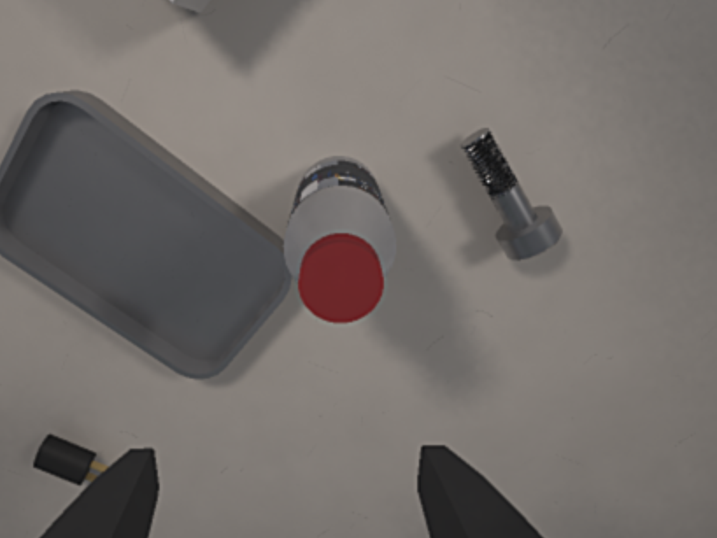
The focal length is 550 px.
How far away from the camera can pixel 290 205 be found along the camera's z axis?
31.7 centimetres

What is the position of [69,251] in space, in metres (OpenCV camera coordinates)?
(-0.179, -0.010, 0.315)

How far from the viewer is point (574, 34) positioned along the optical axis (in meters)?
0.298

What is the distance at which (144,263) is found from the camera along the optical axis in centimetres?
32.0

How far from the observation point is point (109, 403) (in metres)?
0.356

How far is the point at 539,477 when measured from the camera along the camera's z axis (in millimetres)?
392

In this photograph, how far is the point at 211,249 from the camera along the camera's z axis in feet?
1.050

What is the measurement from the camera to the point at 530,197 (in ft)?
1.063

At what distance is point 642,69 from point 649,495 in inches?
11.08

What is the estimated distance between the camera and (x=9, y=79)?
0.285m

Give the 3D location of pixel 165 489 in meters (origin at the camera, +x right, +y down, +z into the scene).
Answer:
(-0.149, 0.170, 0.384)

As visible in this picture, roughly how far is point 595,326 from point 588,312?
0.011 meters
